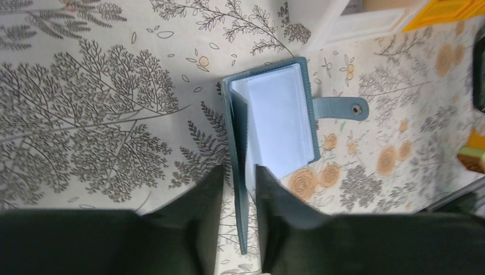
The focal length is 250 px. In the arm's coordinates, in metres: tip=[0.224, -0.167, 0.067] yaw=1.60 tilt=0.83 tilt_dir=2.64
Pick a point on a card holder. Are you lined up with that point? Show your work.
Card holder: pixel (273, 112)
Spot straight below the gripper: (240, 171)
Error right in the image ≈ 0.057 m
Error up in the image ≈ 0.030 m
Image right, in the arm's axes = (cos(yaw), sin(yaw)) = (cos(1.60), sin(1.60)) = (-0.029, 1.000)
Image up, in the arm's axes = (-sin(yaw), cos(yaw)) = (-1.000, -0.029)
Move = error right × image right + error up × image up = 0.057 × (-0.029, 1.000) + 0.030 × (-1.000, -0.029) = (-0.032, 0.056) m
Target = tip + move = (0.224, -0.167) + (-0.032, 0.056) = (0.192, -0.111) m
Length of the move = √((-0.032)² + 0.056²) = 0.064 m
Lined up (within 0.02 m)? 0.064 ≥ 0.02, so no
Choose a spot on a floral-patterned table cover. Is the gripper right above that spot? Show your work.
Floral-patterned table cover: pixel (115, 65)
Spot straight below the gripper: (240, 171)
Error right in the image ≈ -0.061 m
Error up in the image ≈ 0.064 m
Image right, in the arm's axes = (cos(yaw), sin(yaw)) = (cos(1.60), sin(1.60)) = (-0.029, 1.000)
Image up, in the arm's axes = (-sin(yaw), cos(yaw)) = (-1.000, -0.029)
Move = error right × image right + error up × image up = -0.061 × (-0.029, 1.000) + 0.064 × (-1.000, -0.029) = (-0.062, -0.063) m
Target = tip + move = (0.224, -0.167) + (-0.062, -0.063) = (0.162, -0.230) m
Length of the move = √((-0.062)² + (-0.063)²) = 0.088 m
Lined up (within 0.02 m)? 0.088 ≥ 0.02, so no
